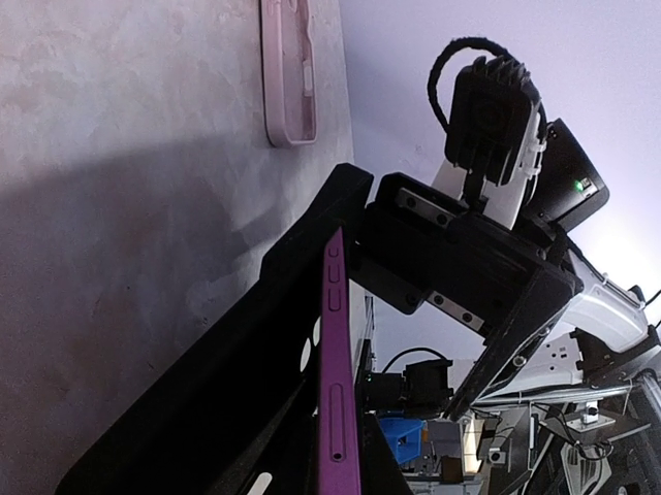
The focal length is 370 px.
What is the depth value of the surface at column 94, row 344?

83 mm from the camera.

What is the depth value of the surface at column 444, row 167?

186 mm from the camera.

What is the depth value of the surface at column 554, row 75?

481 mm from the camera.

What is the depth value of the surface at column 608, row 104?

473 mm from the camera.

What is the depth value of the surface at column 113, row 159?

92 mm from the camera.

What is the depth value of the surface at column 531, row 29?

460 mm from the camera.

